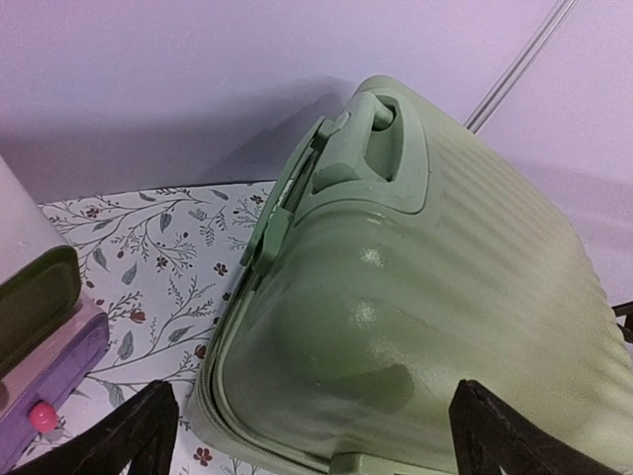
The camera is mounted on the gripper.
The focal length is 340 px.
Input: A robot ignoring depth compares the image sizes of the shell seen at (415, 327) and the green handle seen at (347, 148). Would it underestimate or overestimate the true size of the green handle seen at (347, 148) relative to the shell seen at (415, 327)? Answer in JSON.
Output: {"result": "underestimate"}
Input: If the arm reached for the image centre instead of the shell seen at (415, 327), which way would it be off from the shell seen at (415, 327), right or left? Answer in JSON.
Output: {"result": "left"}
Input: Stretching a string straight from the camera to each, which of the shell seen at (415, 327) or the green handle seen at (347, 148) needs less string? Answer in JSON.
Output: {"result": "the shell"}
Input: Should a rope on the shell seen at (415, 327) be pulled rightwards to centre it in the frame? Answer in JSON.
Output: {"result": "no"}
